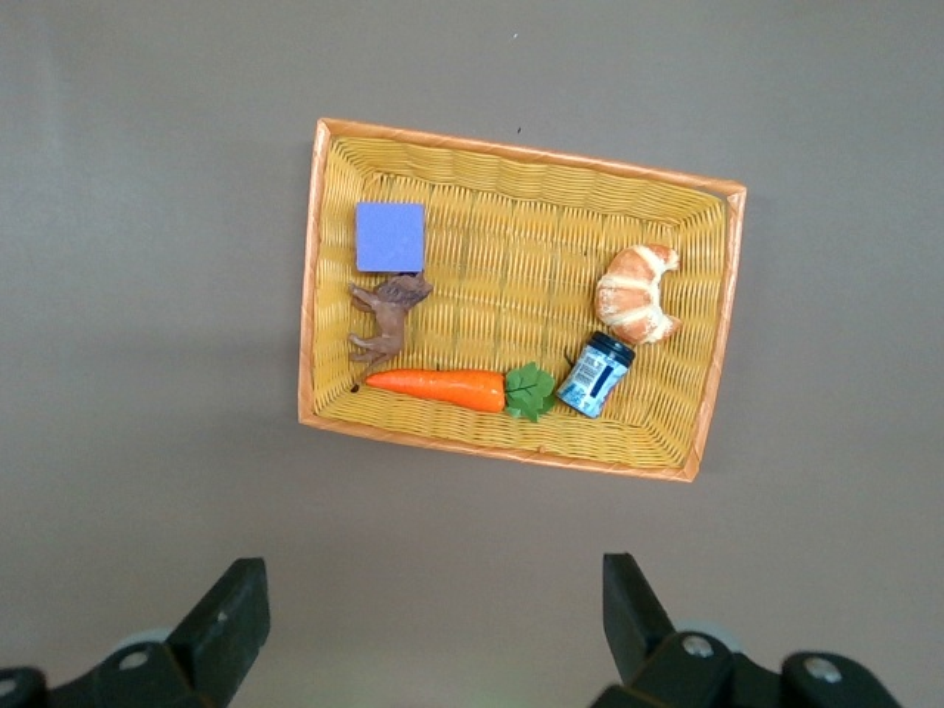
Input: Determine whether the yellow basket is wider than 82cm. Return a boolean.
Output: False
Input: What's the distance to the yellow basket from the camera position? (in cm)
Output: About 54.5cm.
